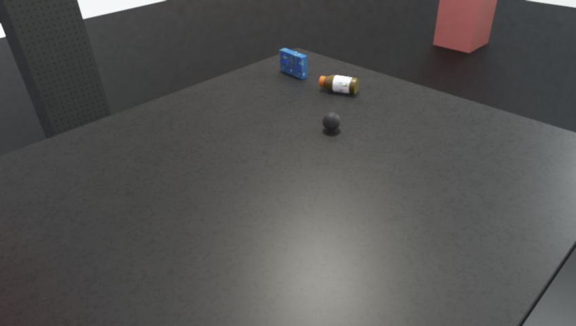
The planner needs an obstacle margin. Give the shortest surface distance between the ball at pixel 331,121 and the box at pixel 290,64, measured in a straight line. 29.4 cm
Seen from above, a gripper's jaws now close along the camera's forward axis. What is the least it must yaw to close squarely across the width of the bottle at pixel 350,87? 24°
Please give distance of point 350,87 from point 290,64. 23.3 cm
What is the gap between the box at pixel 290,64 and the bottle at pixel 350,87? 8.2 cm
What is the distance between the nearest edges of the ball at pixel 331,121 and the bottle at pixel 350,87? 16.9 cm
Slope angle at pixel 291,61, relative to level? 90°
